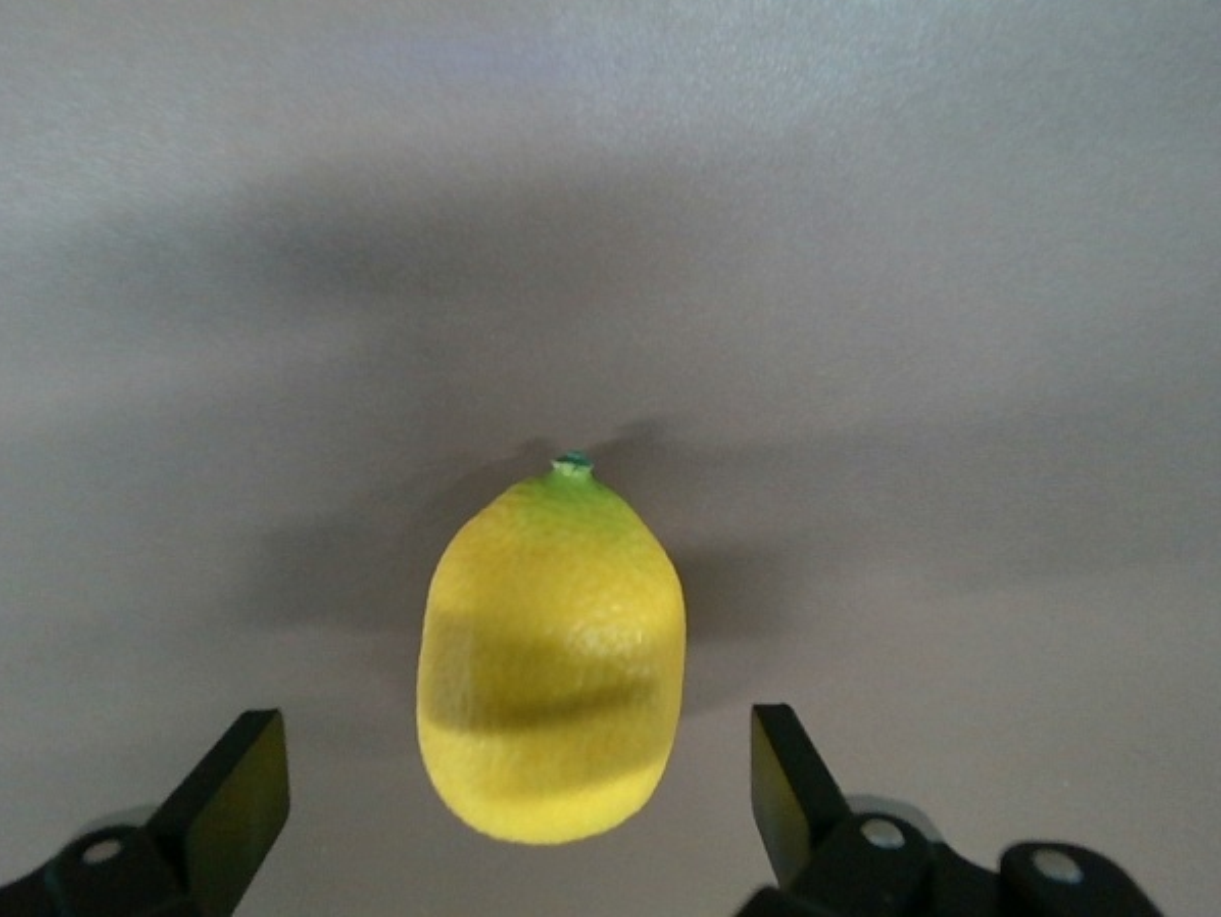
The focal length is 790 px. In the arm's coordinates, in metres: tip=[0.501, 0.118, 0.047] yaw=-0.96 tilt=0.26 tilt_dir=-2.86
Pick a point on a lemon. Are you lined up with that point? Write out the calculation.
Lemon: at (552, 660)
Going straight down, the gripper lands at: (520, 717)
Offset right in the image ~ 0.007 m
Offset up in the image ~ 0.015 m
Image right, in the arm's axes = (cos(yaw), sin(yaw)) = (cos(-0.96), sin(-0.96)) = (0.574, -0.819)
Image up, in the arm's axes = (-sin(yaw), cos(yaw)) = (0.819, 0.574)
Move = offset right * image right + offset up * image up = 0.007 * (0.574, -0.819) + 0.015 * (0.819, 0.574) = (0.016, 0.003) m
New position = tip + move = (0.501, 0.118) + (0.016, 0.003) = (0.517, 0.121) m
Distance to move = sqrt(0.016**2 + 0.003**2) = 0.016 m
Lined up (within 0.02 m)? 0.016 < 0.02, so yes
